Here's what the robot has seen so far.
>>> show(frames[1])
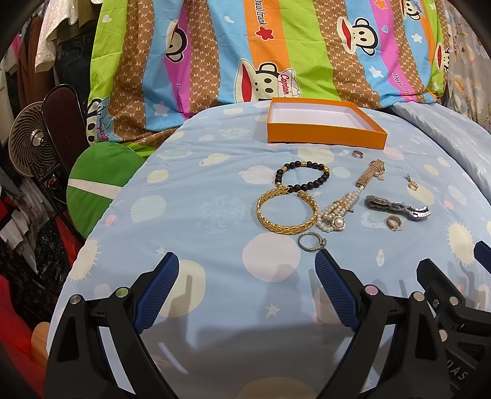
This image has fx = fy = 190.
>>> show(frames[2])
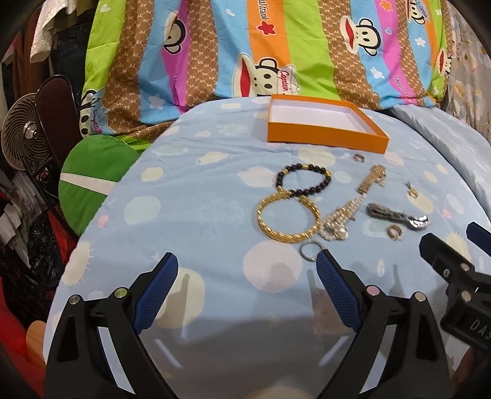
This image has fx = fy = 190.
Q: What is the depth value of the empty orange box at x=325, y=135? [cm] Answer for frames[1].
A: 26.6 cm
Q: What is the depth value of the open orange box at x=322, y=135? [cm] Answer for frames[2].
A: 25.9 cm
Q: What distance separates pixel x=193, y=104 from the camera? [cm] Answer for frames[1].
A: 57.0 cm
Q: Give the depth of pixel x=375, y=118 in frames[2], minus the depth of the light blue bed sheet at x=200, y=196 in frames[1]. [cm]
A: 18.2 cm
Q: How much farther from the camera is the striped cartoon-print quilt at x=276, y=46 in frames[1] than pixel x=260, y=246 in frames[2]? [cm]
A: 32.5 cm
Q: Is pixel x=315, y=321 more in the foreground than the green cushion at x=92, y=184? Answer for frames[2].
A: yep
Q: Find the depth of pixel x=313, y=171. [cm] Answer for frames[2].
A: 22.6 cm
